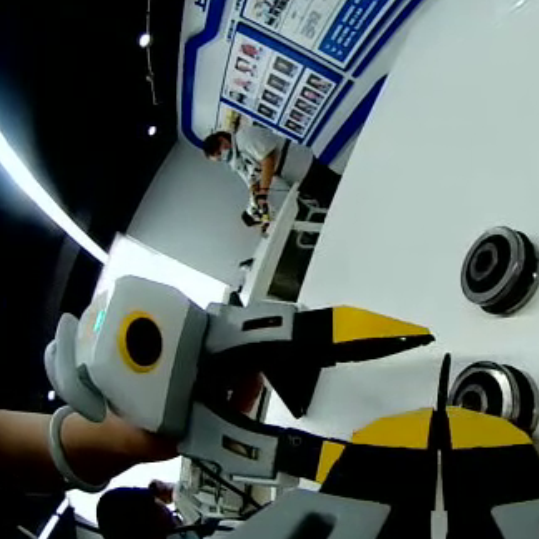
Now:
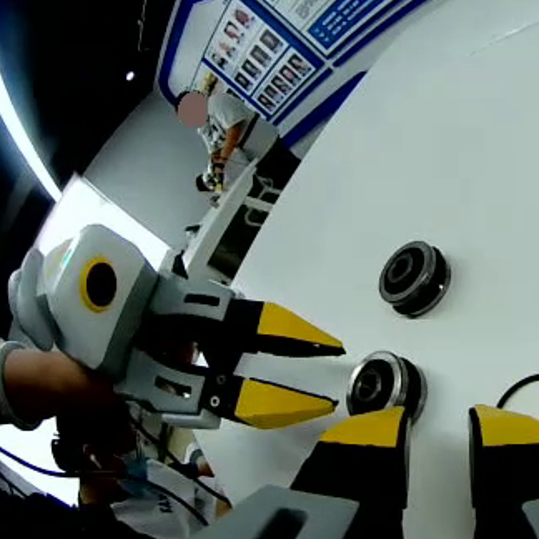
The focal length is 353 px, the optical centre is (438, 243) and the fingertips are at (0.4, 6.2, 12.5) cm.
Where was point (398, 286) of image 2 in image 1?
[485, 283]
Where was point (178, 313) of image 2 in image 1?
[238, 345]
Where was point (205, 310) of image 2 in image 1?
[268, 333]
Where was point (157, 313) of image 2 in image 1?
[214, 352]
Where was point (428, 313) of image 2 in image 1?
[524, 308]
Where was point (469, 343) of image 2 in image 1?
out of view
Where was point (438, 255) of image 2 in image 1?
[524, 240]
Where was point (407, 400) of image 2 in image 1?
[521, 413]
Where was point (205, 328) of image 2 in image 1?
[271, 353]
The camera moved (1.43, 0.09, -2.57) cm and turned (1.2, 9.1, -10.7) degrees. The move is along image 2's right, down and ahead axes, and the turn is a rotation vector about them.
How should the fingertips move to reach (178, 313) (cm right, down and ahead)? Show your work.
In image 1: (238, 345)
Lens distortion: too large to triangulate
Estimated depth ≈ 15.6 cm
Right of the camera ≈ -14.6 cm
Down from the camera ≈ 4.0 cm
Offset = (right, down, depth) - fingertips = (-14.6, 4.0, 15.6) - (0.4, 6.2, 12.5) = (-15.0, -2.2, 3.1) cm
Between the fingers? no
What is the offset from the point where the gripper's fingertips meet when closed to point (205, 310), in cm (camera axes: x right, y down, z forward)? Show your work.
In image 1: (268, 333)
Lens distortion: too large to triangulate
Estimated depth ≈ 16.2 cm
Right of the camera ≈ -13.0 cm
Down from the camera ≈ 3.7 cm
Offset = (right, down, depth) - fingertips = (-13.0, 3.7, 16.2) - (0.4, 6.2, 12.5) = (-13.4, -2.5, 3.7) cm
Between the fingers? no
